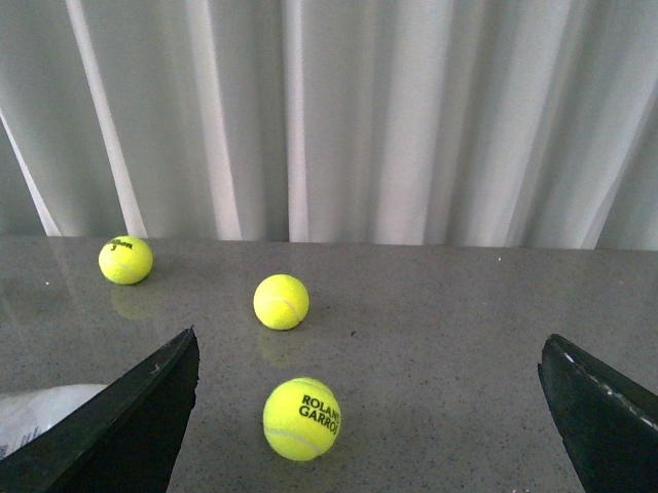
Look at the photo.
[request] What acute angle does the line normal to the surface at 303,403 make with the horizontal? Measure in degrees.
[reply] 80 deg
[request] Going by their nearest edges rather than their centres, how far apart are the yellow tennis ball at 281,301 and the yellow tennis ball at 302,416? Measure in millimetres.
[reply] 130 mm
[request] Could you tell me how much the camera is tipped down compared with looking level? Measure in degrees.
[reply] 29 deg
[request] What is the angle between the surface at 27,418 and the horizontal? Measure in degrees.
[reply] 22 deg
